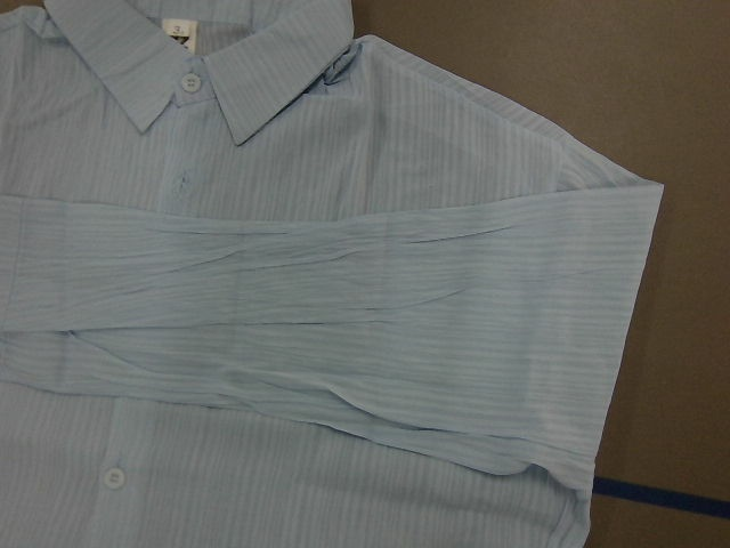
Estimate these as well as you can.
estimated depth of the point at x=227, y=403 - 324 mm
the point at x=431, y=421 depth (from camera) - 314 mm
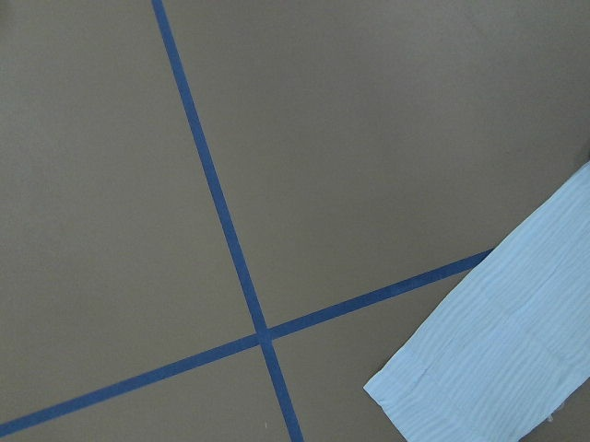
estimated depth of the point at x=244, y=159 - 387 mm
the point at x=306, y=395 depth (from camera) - 355 mm
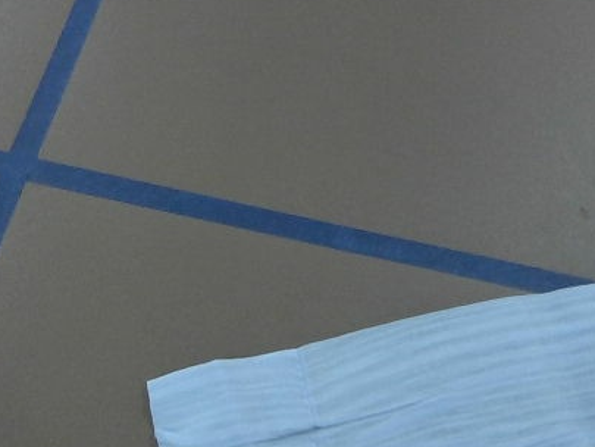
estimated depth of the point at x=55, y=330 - 211 mm
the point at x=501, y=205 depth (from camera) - 257 mm
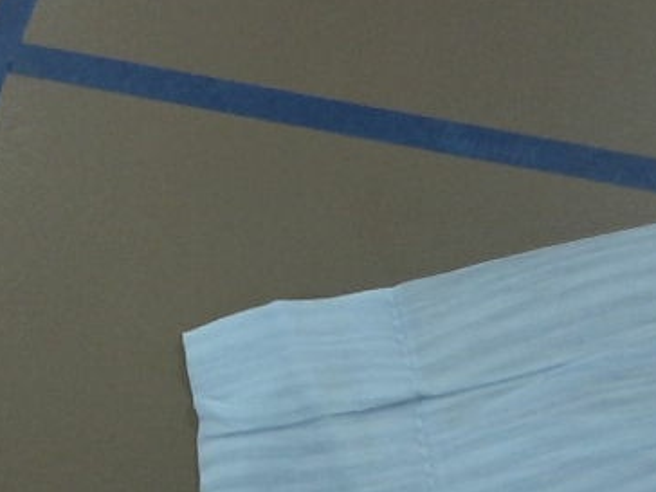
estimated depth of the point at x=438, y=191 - 206 mm
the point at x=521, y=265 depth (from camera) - 199 mm
